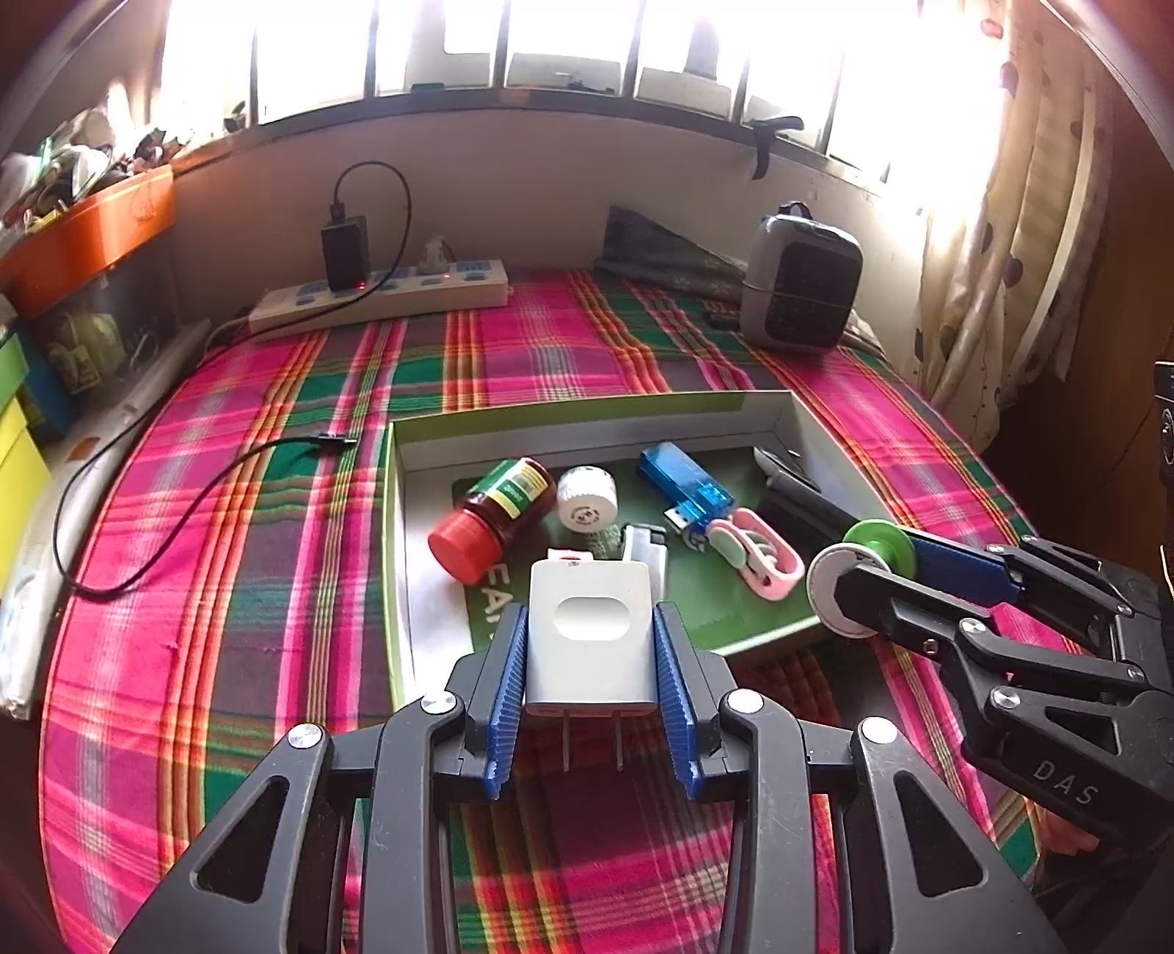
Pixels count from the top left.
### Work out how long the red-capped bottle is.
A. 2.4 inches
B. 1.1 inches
A

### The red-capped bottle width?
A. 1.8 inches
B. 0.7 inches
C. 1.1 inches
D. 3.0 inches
C

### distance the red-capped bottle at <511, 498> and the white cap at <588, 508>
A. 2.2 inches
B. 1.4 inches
B

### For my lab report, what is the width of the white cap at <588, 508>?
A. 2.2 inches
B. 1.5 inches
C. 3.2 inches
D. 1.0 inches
D

